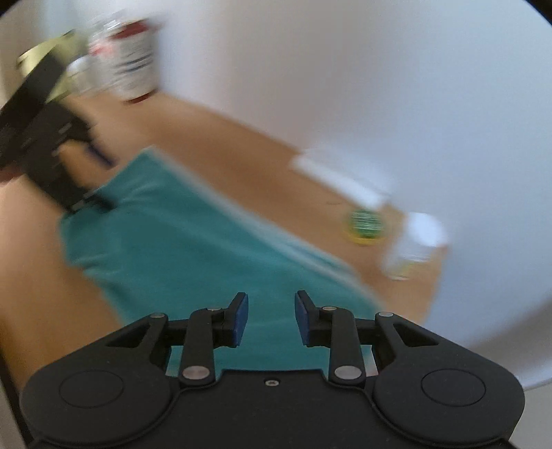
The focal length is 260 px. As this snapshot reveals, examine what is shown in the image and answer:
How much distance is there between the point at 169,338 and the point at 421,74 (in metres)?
0.288

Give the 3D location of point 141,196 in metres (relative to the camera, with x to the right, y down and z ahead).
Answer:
(-0.163, -0.051, 0.272)

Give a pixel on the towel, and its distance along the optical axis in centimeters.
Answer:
[189, 249], 24.2 centimeters

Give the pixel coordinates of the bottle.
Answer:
(417,241)

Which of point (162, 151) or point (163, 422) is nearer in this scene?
point (163, 422)

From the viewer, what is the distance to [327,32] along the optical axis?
210 mm

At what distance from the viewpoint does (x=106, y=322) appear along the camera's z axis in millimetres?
193

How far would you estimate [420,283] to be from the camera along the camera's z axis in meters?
0.242

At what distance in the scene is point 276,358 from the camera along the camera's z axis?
0.638 ft

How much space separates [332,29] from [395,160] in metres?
0.168

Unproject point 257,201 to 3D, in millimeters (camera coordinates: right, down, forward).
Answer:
(-23, -41, 279)

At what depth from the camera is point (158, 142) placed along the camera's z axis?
324mm

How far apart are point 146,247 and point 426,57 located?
0.342 m

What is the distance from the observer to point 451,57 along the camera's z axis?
0.156 m

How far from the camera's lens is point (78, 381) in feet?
0.135

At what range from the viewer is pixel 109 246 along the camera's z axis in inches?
9.25

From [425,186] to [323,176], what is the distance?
12.7 cm
